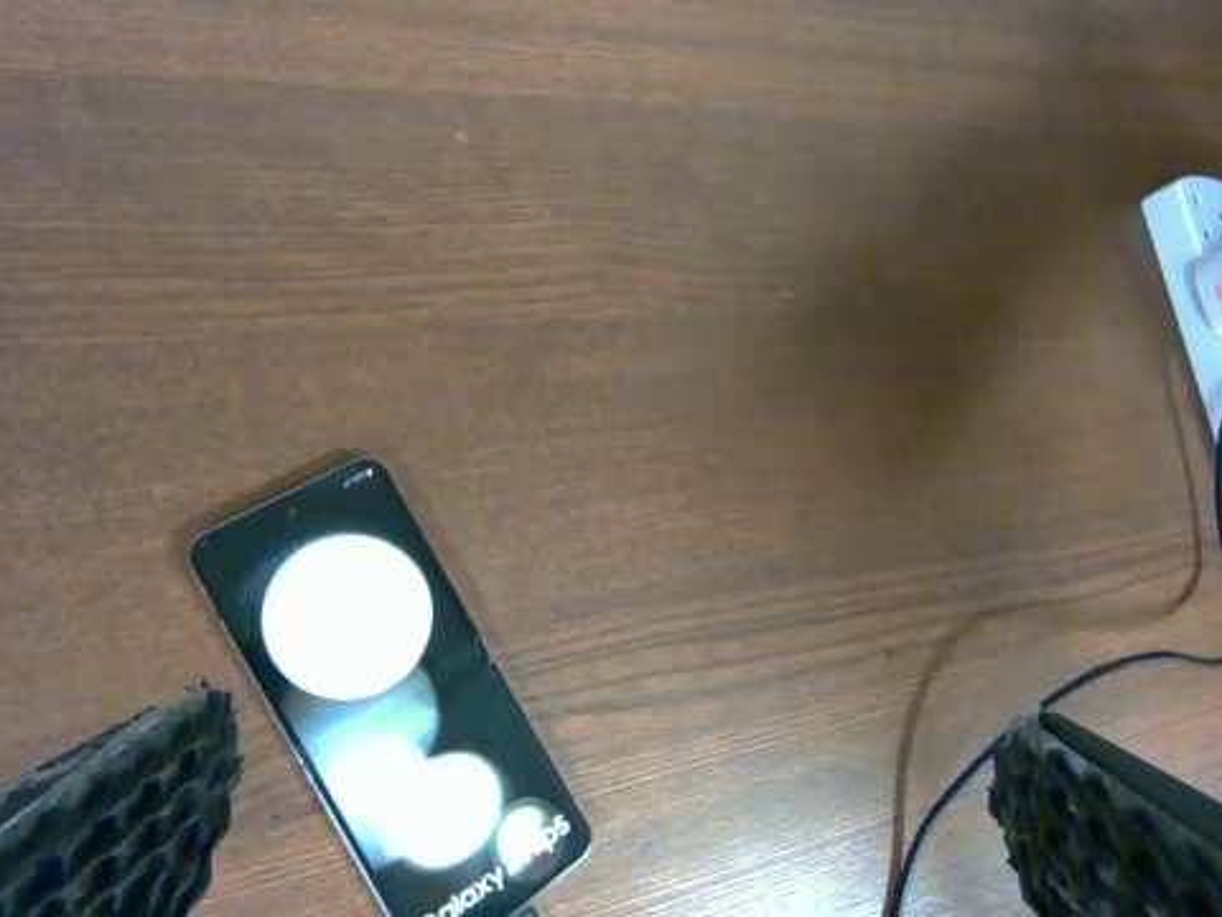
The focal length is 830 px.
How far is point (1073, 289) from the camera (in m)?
0.477
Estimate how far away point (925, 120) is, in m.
0.463
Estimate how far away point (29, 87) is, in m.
0.293
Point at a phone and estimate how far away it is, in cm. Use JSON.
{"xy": [454, 811], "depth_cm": 28.4}
